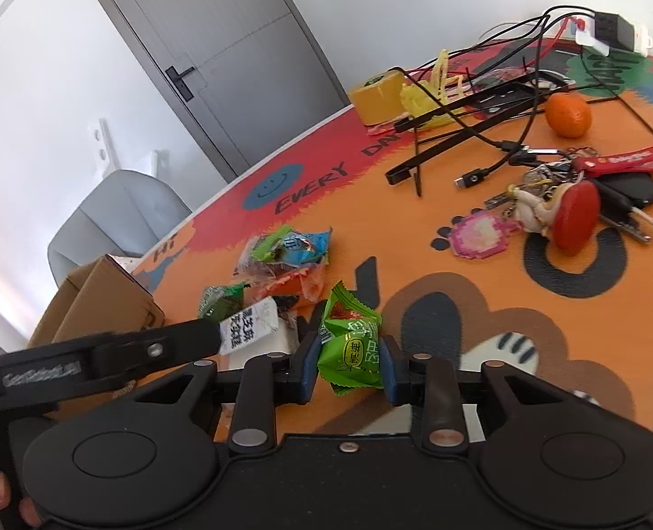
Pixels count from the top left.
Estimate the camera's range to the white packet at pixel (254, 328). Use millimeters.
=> It's about 205 mm away.
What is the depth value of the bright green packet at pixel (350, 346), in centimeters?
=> That's 12.7 cm.
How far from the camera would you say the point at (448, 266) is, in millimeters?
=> Estimated at 200 mm.
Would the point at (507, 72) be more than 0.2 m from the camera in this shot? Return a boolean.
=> True
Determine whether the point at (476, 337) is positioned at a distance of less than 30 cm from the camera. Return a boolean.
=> True
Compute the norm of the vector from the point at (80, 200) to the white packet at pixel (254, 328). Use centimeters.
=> approx 209.5 cm
